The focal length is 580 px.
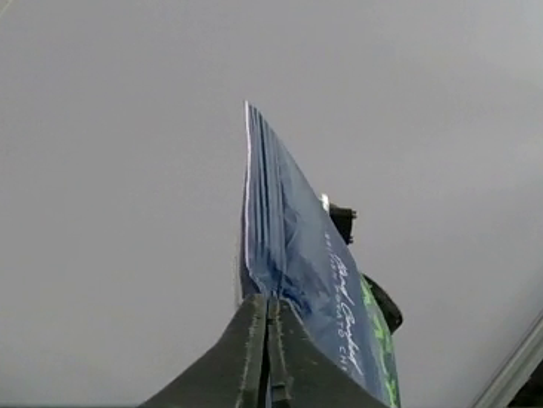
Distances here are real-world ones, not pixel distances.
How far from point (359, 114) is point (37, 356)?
1.846ft

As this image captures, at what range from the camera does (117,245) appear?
2.648 feet

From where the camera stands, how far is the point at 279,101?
81.1 centimetres

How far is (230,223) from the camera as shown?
2.638 ft

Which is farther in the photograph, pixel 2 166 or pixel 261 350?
pixel 2 166

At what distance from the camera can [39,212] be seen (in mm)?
814

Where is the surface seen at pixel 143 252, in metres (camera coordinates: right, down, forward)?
(-0.178, 0.069, 0.805)

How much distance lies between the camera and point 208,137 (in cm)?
81.1

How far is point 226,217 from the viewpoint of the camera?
31.68 inches

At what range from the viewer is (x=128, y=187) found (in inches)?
31.95

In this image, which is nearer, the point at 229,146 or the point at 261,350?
the point at 261,350

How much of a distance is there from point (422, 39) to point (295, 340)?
0.771 metres

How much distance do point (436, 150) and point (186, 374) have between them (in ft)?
2.488

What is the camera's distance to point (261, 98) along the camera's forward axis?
812 millimetres

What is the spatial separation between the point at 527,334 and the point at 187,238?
0.494m

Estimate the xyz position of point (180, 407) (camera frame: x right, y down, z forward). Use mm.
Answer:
(-13, 28, 78)

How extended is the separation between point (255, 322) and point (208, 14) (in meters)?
0.759

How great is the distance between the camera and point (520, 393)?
87.4cm

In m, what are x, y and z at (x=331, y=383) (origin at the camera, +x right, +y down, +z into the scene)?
(0.009, 0.028, 0.088)

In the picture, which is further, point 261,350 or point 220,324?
point 220,324

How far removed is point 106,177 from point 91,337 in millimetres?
225
